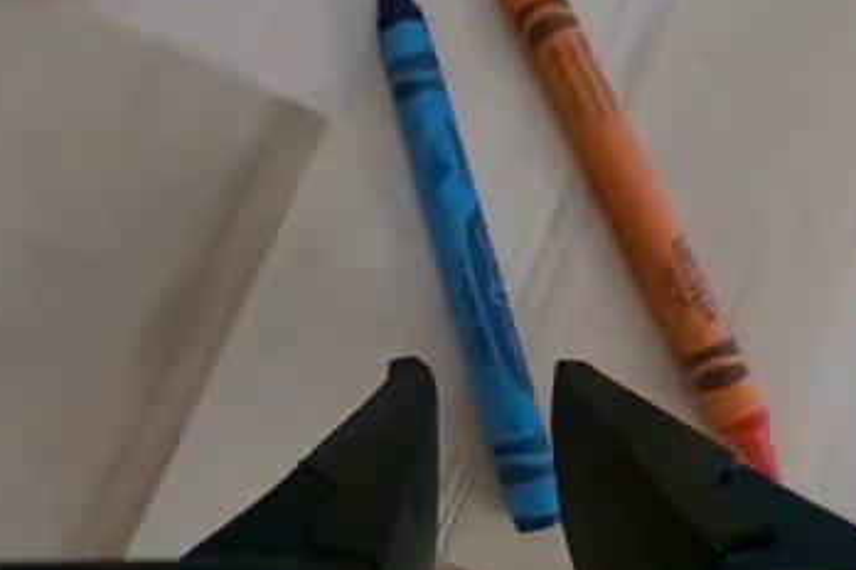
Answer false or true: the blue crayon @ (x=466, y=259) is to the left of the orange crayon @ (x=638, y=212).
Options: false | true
true
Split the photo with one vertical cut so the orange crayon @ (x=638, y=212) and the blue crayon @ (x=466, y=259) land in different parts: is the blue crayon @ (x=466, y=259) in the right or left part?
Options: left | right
left
